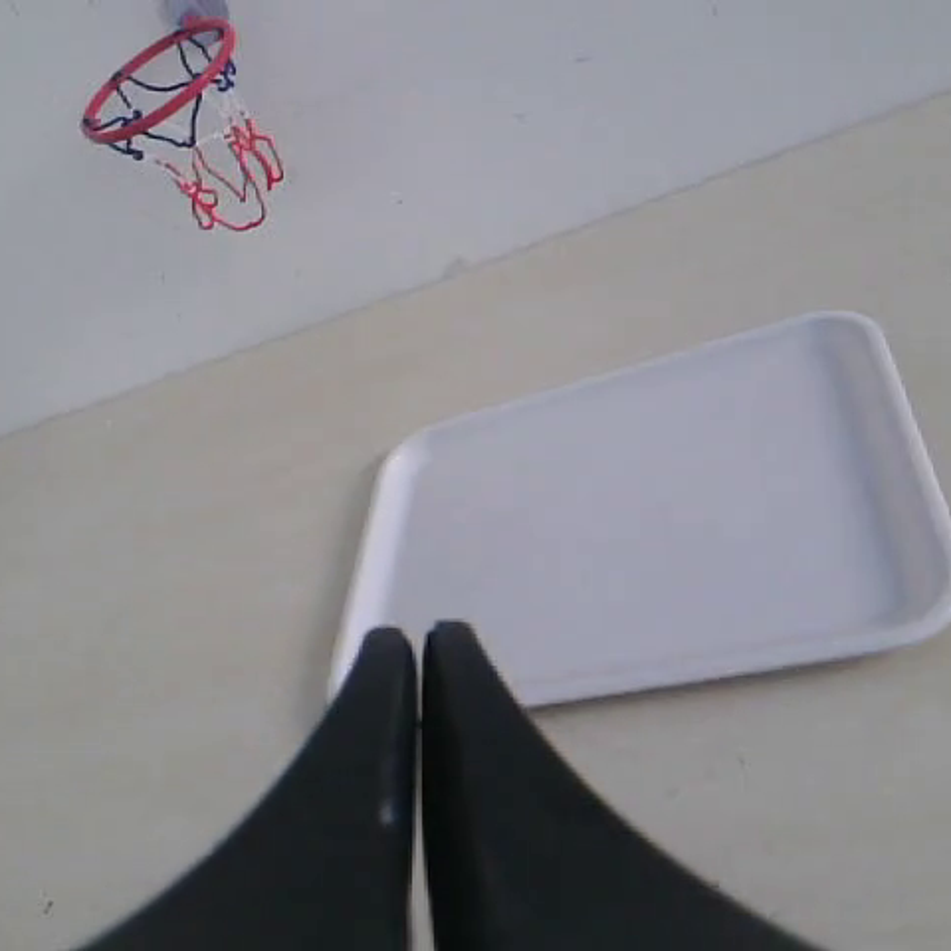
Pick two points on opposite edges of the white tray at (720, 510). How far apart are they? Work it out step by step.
True size ≈ 26.4 cm
Opposite edges: (355, 580), (931, 465)
Size in the image = √((931 - 355)² + (580 - 465)²) = 587 px
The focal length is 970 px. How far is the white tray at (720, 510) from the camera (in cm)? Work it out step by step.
Depth = focal length · true size / size in the image = 970 · 26.4 / 587 = 43.6 cm
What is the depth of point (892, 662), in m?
0.337
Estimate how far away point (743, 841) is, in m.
0.317
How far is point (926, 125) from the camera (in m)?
0.564
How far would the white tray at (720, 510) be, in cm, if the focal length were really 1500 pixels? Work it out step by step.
Depth = focal length · true size / size in the image = 1500 · 26.4 / 587 = 67.5 cm
